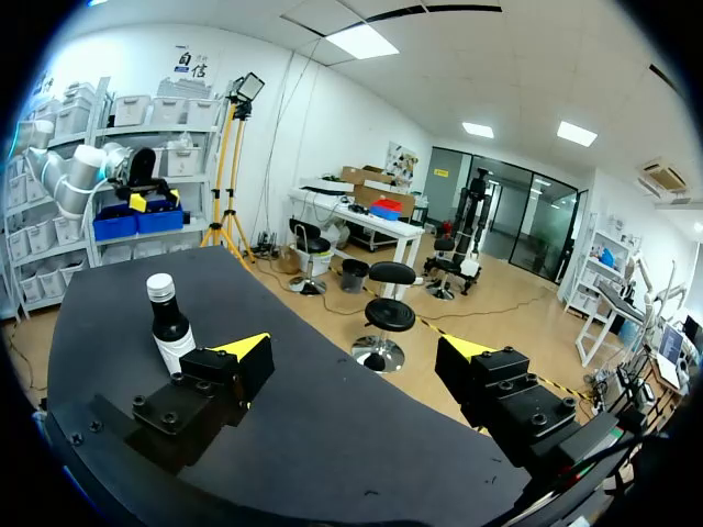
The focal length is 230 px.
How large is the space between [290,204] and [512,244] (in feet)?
15.79

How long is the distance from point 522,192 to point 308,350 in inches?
222.30

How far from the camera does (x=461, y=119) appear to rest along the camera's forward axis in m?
3.31

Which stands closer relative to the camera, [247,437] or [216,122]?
[247,437]

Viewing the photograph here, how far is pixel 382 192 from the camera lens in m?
3.12

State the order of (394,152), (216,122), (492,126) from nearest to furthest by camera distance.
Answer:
1. (216,122)
2. (492,126)
3. (394,152)

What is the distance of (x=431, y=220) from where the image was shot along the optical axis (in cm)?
581.9

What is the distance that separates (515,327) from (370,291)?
67.78 inches

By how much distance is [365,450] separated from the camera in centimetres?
24.5

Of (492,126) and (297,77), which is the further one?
(492,126)

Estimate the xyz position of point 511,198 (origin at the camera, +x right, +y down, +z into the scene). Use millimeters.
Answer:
(3563, -1428, 4355)

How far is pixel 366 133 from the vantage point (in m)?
3.36

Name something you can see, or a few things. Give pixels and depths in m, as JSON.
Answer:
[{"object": "bottle", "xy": [171, 328], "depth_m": 0.234}]

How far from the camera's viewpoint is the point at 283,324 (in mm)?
494

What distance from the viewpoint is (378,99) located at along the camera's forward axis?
323.4 centimetres

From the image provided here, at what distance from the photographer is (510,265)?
4547mm

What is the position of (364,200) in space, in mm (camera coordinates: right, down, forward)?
(101, -846, 3215)

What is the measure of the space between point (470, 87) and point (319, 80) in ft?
6.38
